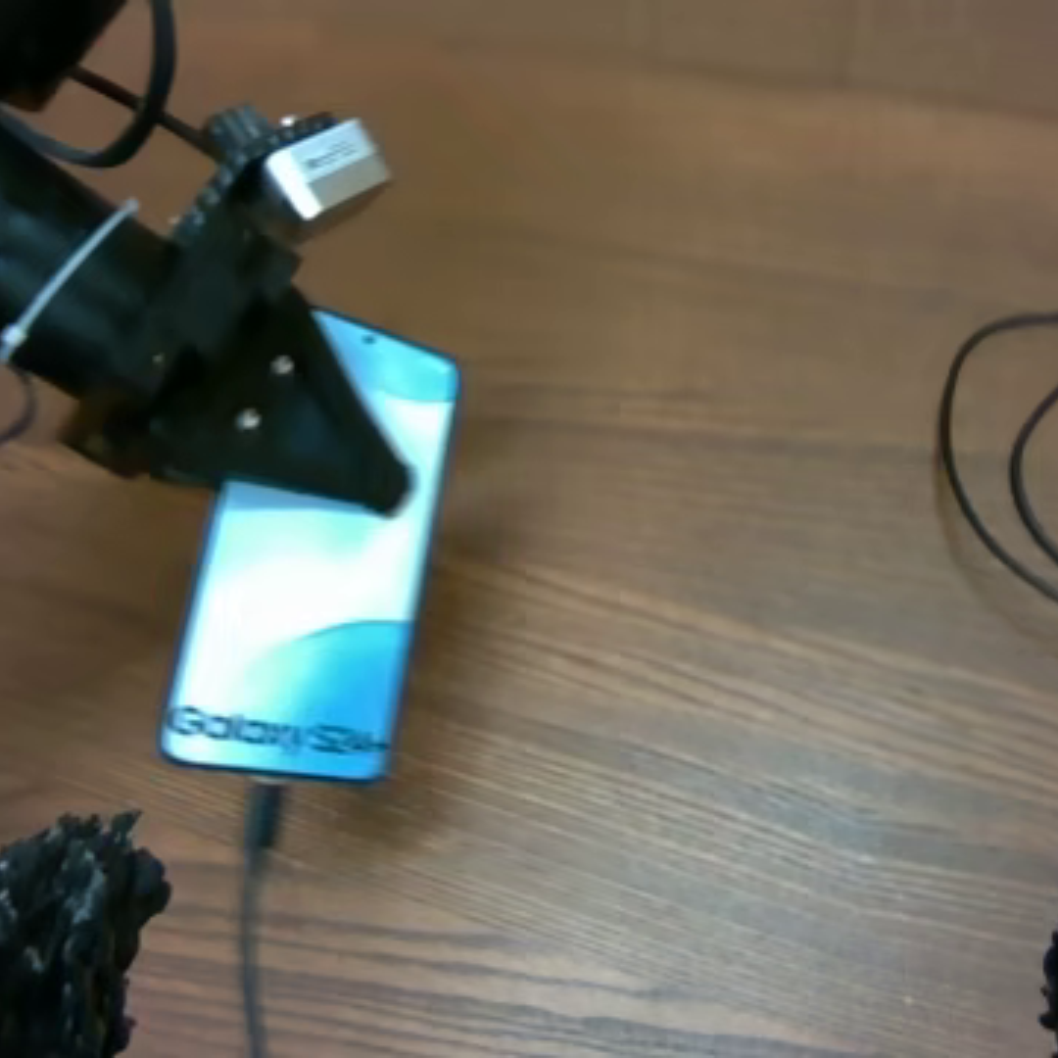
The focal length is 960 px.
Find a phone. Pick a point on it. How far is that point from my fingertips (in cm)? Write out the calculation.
Where the fingertips would meet: at (609, 875), depth ~ 9.5 cm
Phone: at (310, 577), depth ~ 30.6 cm
Ahead = object depth - fingertip depth = 30.6 - 9.5 = 21.1 cm
Right of the fingertips ~ -9.6 cm
Down from the fingertips ~ -1.8 cm
Total distance = sqrt(ahead**2 + right**2 + down**2) = sqrt(21.1**2 + (-9.6)**2 + (-1.8)**2) = 23.3 cm
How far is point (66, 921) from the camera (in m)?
0.081
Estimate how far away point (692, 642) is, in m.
0.446
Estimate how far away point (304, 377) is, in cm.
29.8
